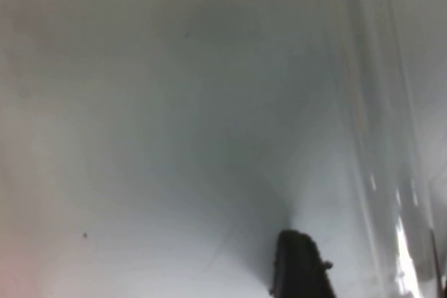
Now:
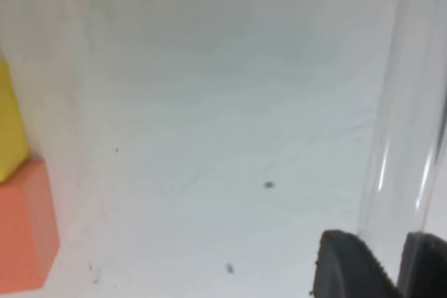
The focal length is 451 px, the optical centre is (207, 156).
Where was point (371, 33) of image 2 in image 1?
out of view
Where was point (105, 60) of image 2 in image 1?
[20, 34]
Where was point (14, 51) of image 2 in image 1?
out of view
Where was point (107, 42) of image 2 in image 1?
[16, 2]
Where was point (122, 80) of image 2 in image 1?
[56, 69]
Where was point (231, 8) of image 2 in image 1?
out of view
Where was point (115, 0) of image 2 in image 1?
out of view
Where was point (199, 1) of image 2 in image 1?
out of view
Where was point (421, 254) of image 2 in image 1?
on the gripper
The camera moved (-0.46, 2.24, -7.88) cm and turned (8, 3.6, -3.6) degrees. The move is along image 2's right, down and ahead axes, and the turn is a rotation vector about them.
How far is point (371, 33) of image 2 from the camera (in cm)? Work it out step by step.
In image 1: out of view, so can't triangulate
Depth by eye: about 18.0 cm
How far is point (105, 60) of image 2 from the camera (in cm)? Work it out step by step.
In image 1: (20, 34)
Lens distortion: small
Without the rotation = (20, 34) rotated by (-8, -3.6, 3.6) degrees = (-2, 85)
Parallax in x = -2 - 105 = -107 px
Pixels from centre = -2 - 207 = -209 px
Depth = (focal length * move right - pixels from centre * move ahead) / parallax = (451 * (-0.46) - (-209) * (-7.88)) / (-107) = (-207.46 - 1646.92) / (-107) = -1854.38 / (-107) = 17.3 cm
